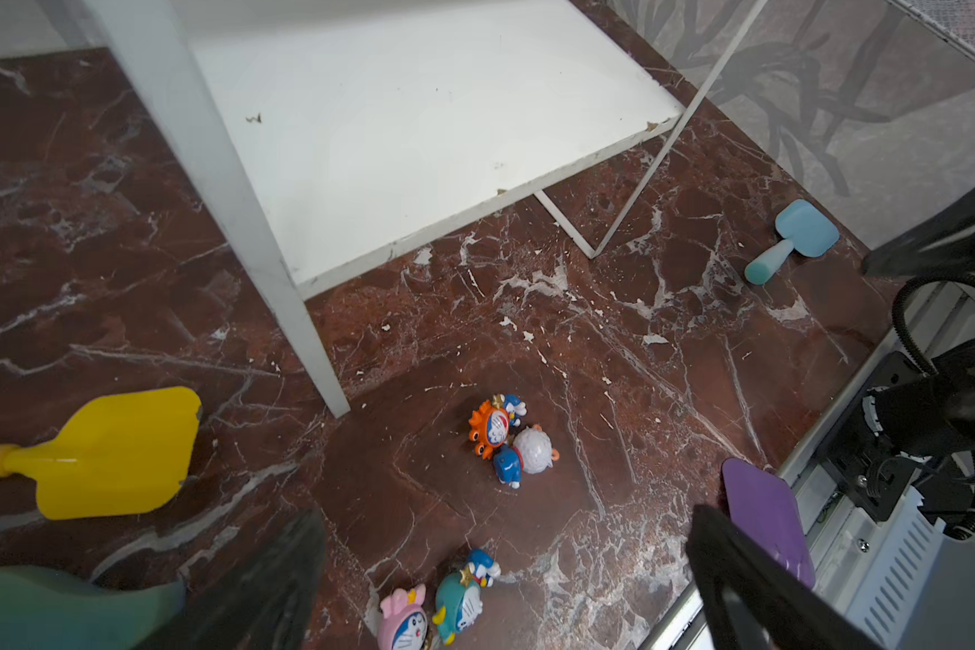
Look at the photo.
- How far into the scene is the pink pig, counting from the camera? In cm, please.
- 21.6 cm
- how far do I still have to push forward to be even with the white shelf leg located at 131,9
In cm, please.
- 2.0 cm
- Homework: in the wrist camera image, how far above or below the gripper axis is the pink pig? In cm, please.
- Down: 15.9 cm
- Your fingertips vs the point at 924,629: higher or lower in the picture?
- Higher
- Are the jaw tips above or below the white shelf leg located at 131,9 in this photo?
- Below
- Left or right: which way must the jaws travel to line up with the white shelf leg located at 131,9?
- Left
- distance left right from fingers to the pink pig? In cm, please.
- Left: 6.1 cm
